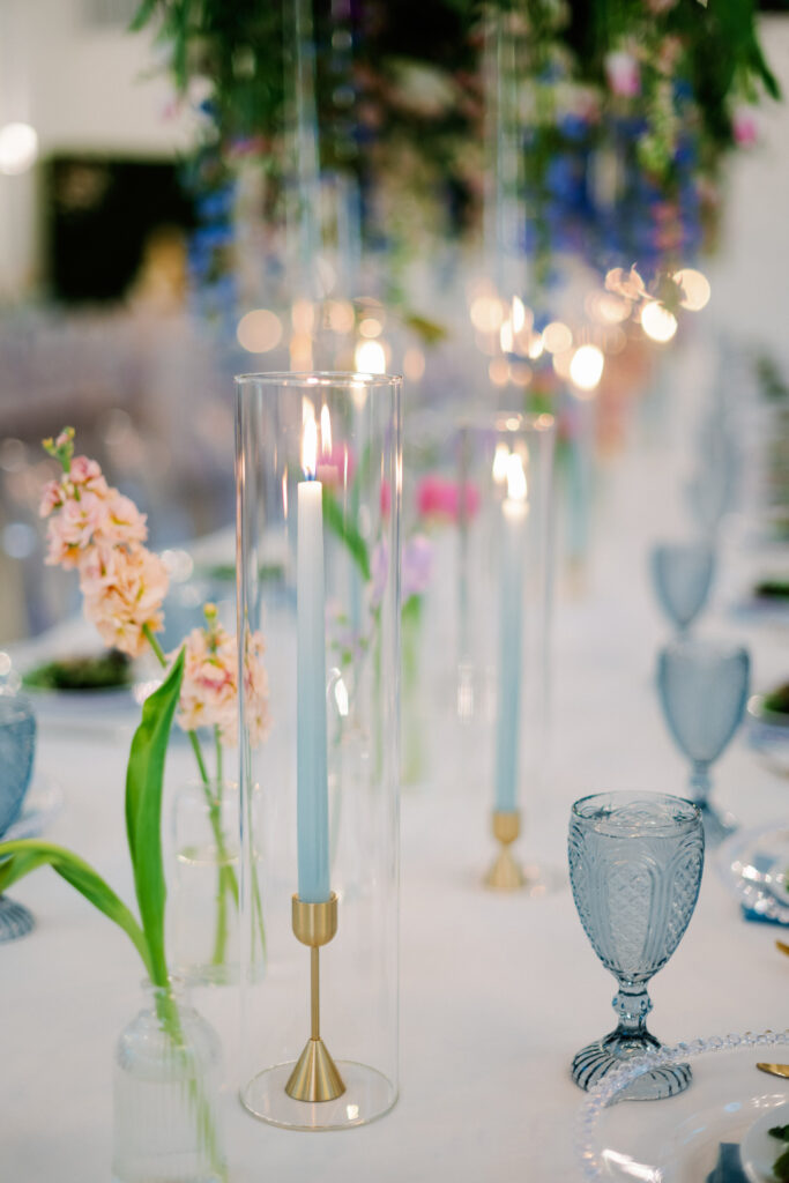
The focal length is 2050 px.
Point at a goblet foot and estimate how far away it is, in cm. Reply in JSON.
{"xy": [620, 1055], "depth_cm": 114.3}
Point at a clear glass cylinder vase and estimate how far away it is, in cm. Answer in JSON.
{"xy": [319, 746], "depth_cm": 109.9}
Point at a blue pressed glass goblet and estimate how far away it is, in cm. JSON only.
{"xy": [633, 914], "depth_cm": 110.8}
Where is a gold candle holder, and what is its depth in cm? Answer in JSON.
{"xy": [315, 1053], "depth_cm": 111.9}
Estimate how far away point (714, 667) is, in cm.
150.5
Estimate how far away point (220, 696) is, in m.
1.229
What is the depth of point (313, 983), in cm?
112.2
